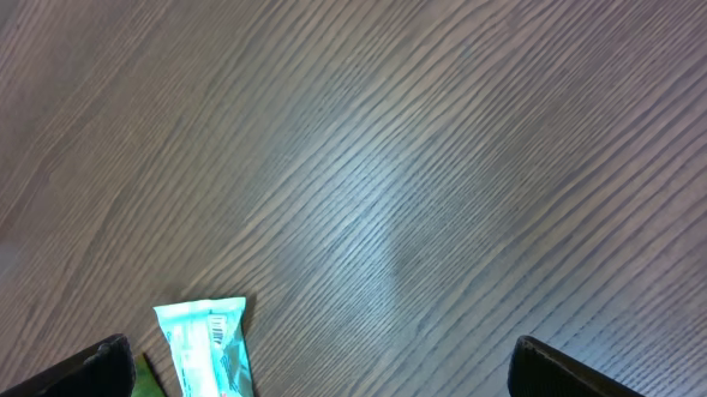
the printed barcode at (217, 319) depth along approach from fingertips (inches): 7.5
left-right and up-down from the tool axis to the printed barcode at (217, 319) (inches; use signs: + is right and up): (-3.4, -5.8)
